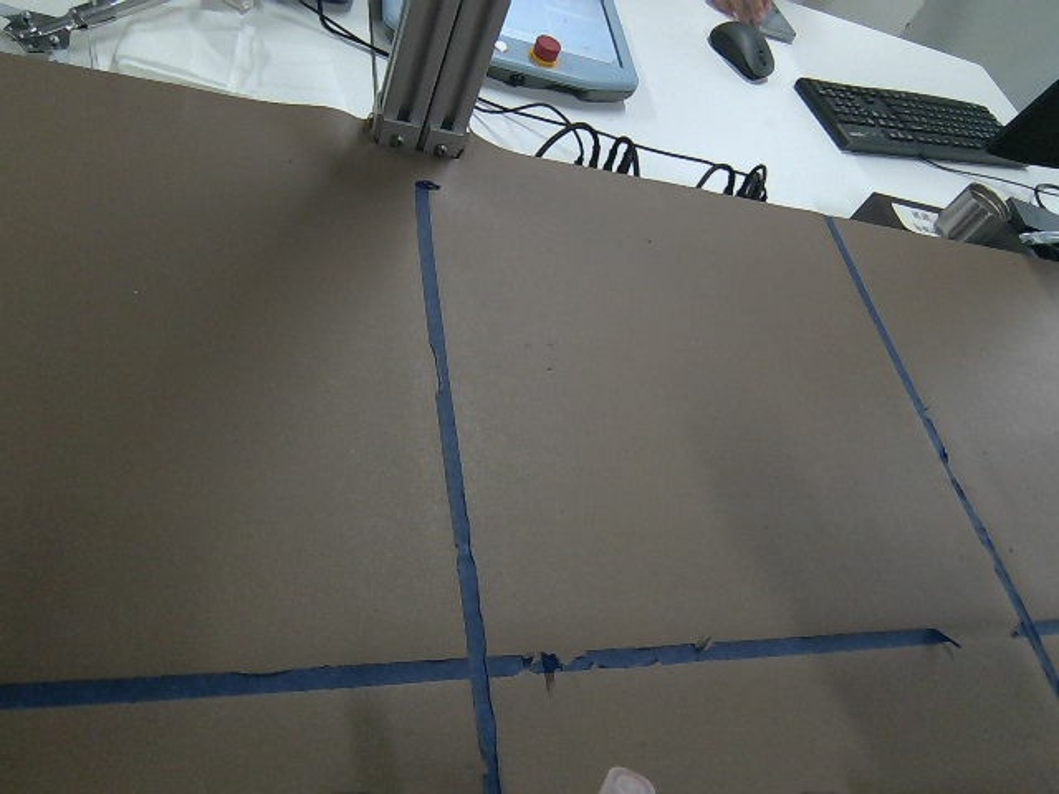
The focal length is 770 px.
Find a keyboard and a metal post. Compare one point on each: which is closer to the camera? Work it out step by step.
Keyboard: pixel (902, 114), depth ≈ 114.0 cm
Metal post: pixel (427, 73), depth ≈ 51.3 cm
Depths: 51.3 < 114.0
Answer: metal post
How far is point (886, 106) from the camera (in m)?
1.13
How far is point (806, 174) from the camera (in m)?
0.97
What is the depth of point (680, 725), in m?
0.39
